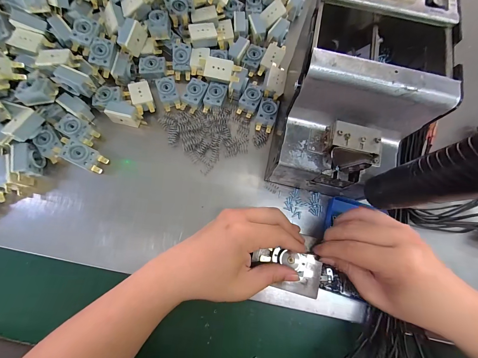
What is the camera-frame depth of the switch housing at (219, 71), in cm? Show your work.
Opposite edges: (205, 63), (240, 70)
Physical size across the view ~ 5.0 cm
Size in the image = sqrt((240 - 205)**2 + (70 - 63)**2) = 36 px
Focal length ~ 220 px
Distance = focal length * physical size / size in the image = 220 * 5.0 / 36 = 30.6 cm
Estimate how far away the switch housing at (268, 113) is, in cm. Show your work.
Opposite edges: (268, 98), (259, 131)
Physical size across the view ~ 4.8 cm
Size in the image = sqrt((268 - 259)**2 + (131 - 98)**2) = 34 px
Distance = focal length * physical size / size in the image = 220 * 4.8 / 34 = 31.1 cm
